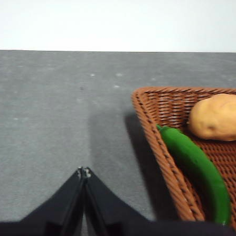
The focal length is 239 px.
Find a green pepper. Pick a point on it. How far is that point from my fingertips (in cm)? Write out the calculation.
Where the fingertips would meet: at (83, 175), depth ≈ 13.3 cm
Green pepper: at (196, 166), depth ≈ 26.2 cm
Forward = object depth - fingertip depth = 26.2 - 13.3 = 12.9 cm
Right of the fingertips ≈ 12.2 cm
Down from the fingertips ≈ 1.6 cm
Distance = √(forward² + right² + down²) = √(12.9² + 12.2² + 1.6²) = 17.8 cm
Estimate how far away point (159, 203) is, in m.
0.264
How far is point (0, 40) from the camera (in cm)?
71.0
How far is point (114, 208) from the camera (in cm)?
8.6
